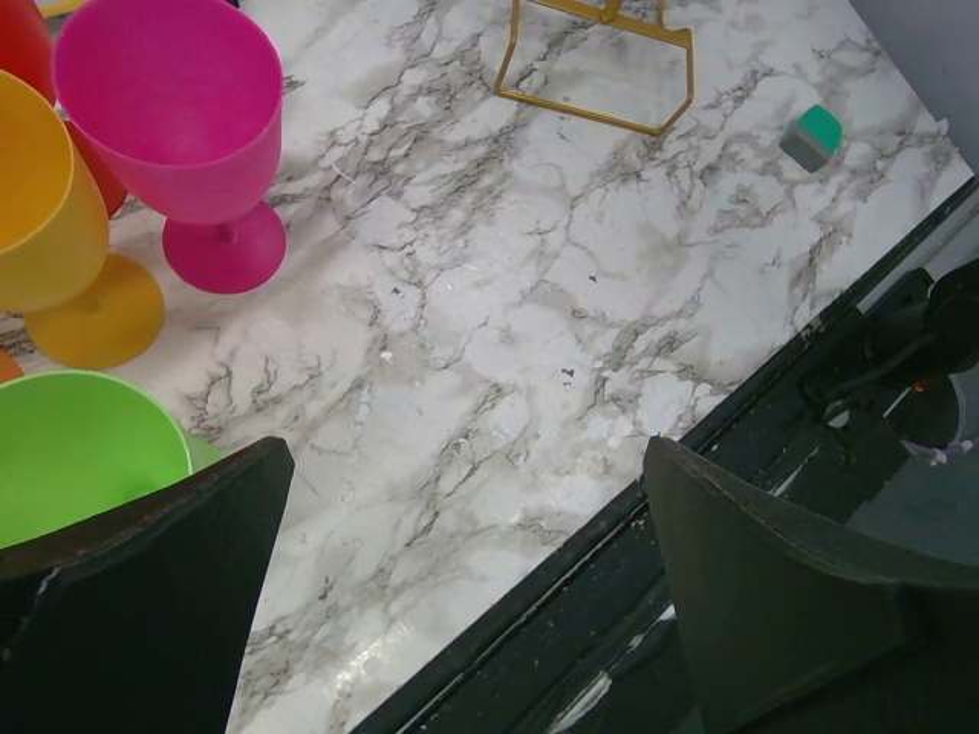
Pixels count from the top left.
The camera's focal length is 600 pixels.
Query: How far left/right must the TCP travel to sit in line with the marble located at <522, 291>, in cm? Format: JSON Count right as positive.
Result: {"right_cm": 2.8}
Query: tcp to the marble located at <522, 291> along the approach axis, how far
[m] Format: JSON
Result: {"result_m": 0.253}
